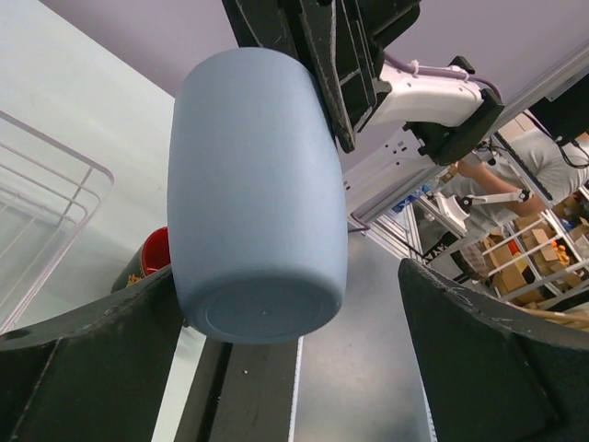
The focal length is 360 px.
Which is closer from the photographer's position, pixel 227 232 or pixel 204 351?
pixel 227 232

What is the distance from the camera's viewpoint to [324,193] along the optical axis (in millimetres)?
127

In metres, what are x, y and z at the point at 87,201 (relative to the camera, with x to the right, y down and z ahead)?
(-0.303, -0.033, 0.514)

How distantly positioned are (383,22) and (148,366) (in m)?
0.288

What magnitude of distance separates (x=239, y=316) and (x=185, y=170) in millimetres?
53

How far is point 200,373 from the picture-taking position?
485 mm

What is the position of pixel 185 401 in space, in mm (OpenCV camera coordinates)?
(-141, 224, 449)

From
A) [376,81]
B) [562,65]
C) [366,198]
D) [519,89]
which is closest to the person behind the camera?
[376,81]

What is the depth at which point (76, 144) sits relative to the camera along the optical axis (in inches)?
21.94

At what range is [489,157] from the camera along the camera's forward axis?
3.634 ft

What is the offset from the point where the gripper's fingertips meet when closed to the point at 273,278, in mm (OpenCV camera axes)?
(-5, -1, -43)

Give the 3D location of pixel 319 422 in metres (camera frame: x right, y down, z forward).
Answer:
(0.035, 0.311, 0.560)

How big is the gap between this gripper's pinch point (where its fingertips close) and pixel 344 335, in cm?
60.9

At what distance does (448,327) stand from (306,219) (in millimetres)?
52

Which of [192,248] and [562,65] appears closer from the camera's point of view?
[192,248]

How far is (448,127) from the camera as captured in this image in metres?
0.493

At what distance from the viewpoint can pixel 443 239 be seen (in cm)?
161.6

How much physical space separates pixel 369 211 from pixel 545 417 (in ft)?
3.208

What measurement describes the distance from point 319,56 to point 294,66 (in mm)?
23

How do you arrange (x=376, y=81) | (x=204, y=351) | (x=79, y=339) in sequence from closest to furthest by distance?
(x=79, y=339) → (x=376, y=81) → (x=204, y=351)

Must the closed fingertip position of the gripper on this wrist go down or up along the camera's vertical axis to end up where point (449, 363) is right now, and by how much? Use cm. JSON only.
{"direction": "down", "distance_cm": 2.1}

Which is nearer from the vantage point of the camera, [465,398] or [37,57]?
[465,398]

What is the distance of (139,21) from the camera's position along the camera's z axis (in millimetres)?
736

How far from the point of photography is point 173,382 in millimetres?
454

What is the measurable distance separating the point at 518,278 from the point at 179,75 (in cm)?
380.2

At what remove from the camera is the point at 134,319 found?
0.327 feet

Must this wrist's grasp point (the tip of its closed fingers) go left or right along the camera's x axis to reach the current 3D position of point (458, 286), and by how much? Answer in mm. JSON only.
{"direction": "right", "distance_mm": 50}
